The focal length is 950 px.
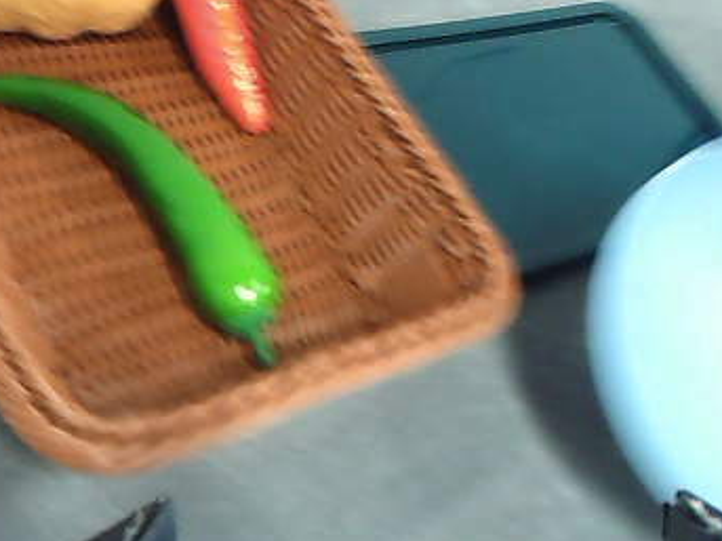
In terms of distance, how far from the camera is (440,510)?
37.3 centimetres

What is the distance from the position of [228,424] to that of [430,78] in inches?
10.68

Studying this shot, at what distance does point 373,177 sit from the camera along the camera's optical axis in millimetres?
407

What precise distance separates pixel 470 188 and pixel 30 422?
257mm

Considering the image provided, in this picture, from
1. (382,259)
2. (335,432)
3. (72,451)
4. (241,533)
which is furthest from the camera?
(382,259)

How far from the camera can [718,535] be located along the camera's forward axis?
10.9 centimetres

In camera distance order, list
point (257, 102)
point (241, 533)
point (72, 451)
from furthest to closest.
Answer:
point (257, 102) → point (241, 533) → point (72, 451)

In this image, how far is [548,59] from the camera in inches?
21.76

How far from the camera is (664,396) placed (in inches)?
16.23

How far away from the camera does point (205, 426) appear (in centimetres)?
29.5

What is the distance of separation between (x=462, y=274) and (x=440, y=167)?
0.048 m

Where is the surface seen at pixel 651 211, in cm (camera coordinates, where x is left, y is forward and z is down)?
(-13.2, 42.9, -2.7)

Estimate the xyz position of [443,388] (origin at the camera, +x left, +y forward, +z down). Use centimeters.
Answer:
(-3.5, 40.6, 5.1)

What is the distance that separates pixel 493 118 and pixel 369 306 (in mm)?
155

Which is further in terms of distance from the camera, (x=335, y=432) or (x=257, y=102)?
(x=257, y=102)

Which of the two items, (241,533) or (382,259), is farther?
(382,259)

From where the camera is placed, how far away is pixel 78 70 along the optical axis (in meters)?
0.430

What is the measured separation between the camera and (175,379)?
1.173ft

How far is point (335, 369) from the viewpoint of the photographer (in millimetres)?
323

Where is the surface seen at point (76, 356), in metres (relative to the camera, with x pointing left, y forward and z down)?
(0.102, 0.352, 0.031)

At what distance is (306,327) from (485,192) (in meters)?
0.133

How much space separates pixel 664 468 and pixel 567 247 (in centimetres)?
12.4

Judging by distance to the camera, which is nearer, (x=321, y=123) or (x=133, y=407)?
(x=133, y=407)
